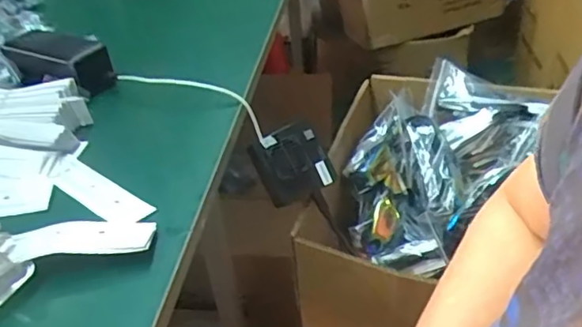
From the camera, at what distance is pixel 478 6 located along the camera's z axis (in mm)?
2254

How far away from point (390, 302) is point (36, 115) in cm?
39.7

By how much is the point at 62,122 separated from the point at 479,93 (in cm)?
56.9

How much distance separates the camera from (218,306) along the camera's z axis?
1218 mm

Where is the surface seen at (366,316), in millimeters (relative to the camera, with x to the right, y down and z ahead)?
(80, 162, 606)

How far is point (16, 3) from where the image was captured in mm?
912

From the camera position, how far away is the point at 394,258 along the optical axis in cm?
72.3

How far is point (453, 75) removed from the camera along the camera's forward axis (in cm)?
84.9

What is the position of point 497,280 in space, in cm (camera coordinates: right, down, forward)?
(13.8, 7.8, 38.1)

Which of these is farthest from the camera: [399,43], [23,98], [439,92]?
[399,43]

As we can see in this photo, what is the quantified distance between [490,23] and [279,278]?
5.290 feet

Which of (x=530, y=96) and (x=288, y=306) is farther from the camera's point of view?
(x=288, y=306)

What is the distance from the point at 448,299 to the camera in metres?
0.387

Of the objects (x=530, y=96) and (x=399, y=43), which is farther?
(x=399, y=43)

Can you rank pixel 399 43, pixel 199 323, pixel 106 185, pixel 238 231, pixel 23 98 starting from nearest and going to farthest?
pixel 106 185 → pixel 23 98 → pixel 238 231 → pixel 199 323 → pixel 399 43

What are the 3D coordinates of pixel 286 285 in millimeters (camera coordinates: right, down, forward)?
(-9, 261, 1221)

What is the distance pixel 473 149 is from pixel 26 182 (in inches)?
21.74

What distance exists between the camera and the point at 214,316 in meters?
1.232

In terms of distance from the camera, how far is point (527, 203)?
379mm

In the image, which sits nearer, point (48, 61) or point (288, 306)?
point (48, 61)

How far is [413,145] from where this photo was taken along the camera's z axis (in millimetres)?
758

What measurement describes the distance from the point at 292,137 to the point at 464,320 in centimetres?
30.7

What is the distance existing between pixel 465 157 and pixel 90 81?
488 mm
